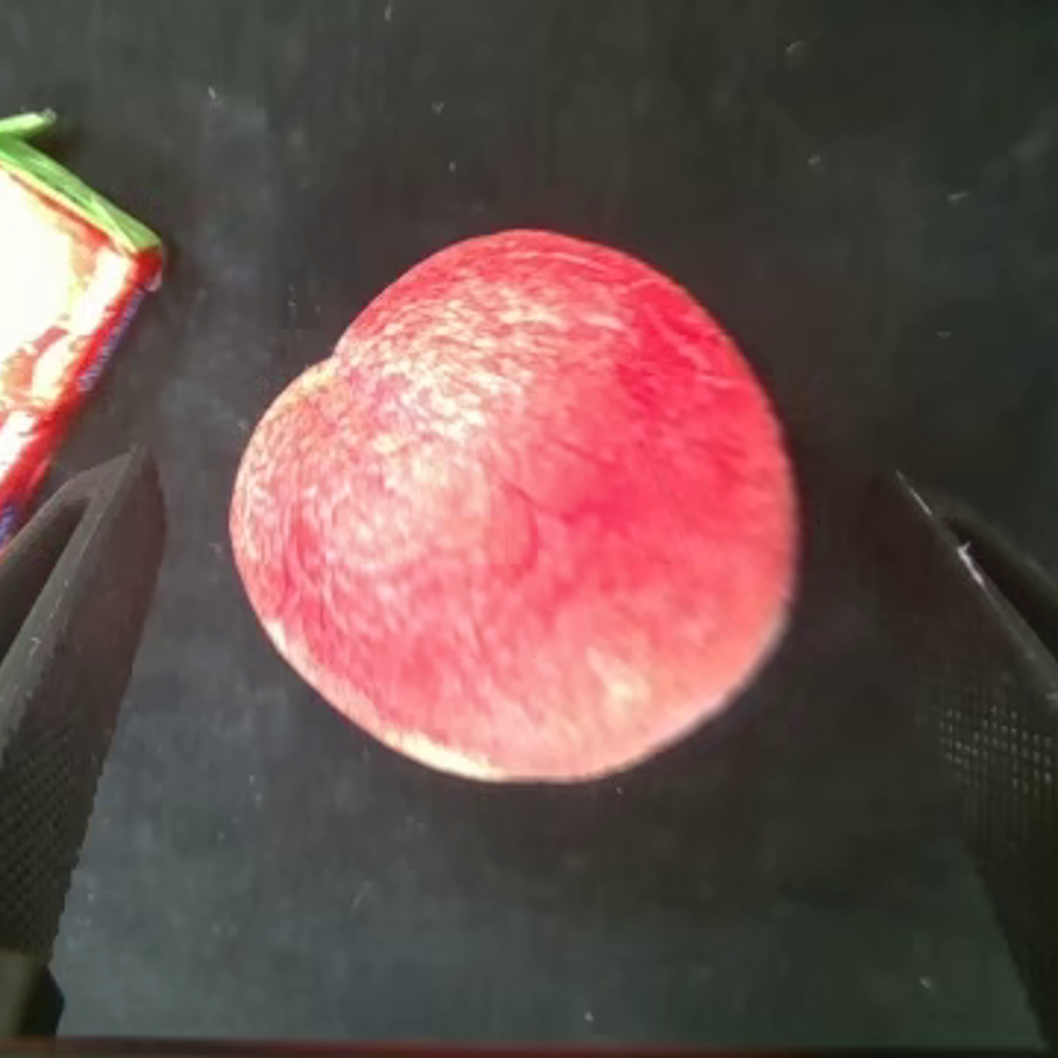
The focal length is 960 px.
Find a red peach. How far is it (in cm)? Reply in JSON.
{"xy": [515, 504], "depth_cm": 9.1}
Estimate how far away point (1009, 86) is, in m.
0.132
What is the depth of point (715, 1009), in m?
0.201
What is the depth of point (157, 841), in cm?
18.9
